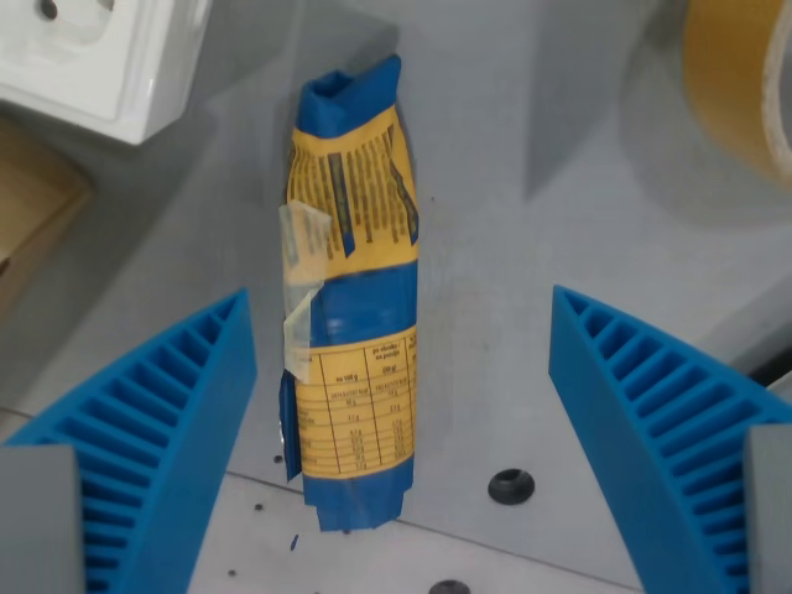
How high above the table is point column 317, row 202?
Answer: 2.7 cm
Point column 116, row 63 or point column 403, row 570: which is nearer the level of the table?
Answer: Point column 403, row 570
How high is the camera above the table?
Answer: 22.7 cm
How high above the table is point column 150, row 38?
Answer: 4.5 cm
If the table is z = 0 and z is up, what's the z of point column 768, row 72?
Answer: 4.9 cm
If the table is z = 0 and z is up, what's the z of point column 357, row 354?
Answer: 2.7 cm
